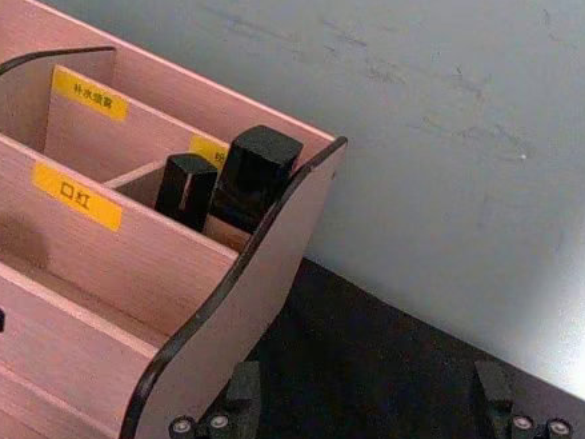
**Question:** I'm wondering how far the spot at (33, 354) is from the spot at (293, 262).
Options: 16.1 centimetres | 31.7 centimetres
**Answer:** 16.1 centimetres

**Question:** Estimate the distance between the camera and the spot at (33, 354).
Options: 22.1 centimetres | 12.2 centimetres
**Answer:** 22.1 centimetres

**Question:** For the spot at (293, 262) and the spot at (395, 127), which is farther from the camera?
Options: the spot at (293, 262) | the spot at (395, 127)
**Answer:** the spot at (395, 127)

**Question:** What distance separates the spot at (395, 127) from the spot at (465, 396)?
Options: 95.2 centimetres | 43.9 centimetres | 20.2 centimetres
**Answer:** 20.2 centimetres

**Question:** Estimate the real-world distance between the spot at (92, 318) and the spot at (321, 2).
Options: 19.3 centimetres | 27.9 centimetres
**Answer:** 27.9 centimetres

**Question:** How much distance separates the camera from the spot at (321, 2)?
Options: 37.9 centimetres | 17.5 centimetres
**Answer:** 37.9 centimetres

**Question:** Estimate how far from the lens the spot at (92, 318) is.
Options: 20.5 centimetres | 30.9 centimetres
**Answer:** 20.5 centimetres

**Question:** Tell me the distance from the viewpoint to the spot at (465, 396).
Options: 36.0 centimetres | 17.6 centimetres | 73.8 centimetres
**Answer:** 36.0 centimetres

